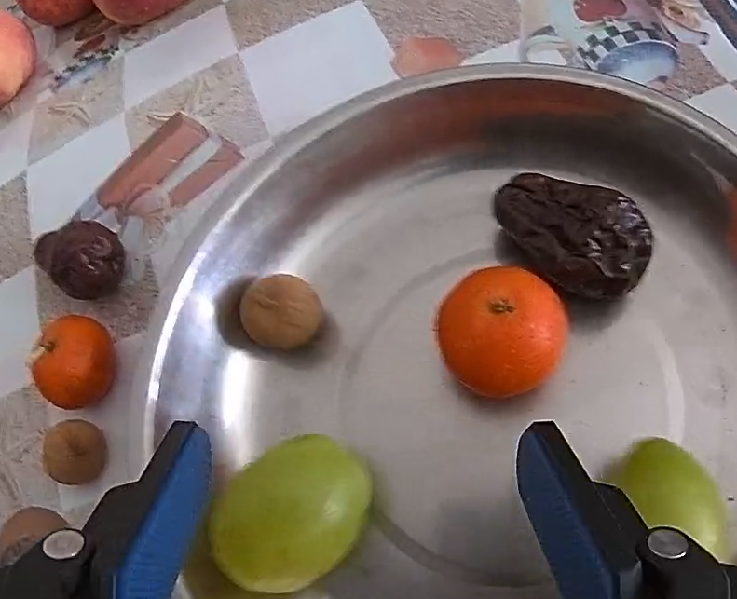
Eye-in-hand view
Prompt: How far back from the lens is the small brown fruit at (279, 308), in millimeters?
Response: ~183 millimeters

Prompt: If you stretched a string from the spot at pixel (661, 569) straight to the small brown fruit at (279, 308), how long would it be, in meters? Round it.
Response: ~0.14 meters

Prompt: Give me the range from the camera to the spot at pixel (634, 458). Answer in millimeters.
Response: ~139 millimeters

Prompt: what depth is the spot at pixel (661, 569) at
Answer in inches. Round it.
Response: ~3 inches

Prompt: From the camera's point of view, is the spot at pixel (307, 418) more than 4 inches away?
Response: Yes

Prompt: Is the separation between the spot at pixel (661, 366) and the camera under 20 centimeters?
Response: Yes

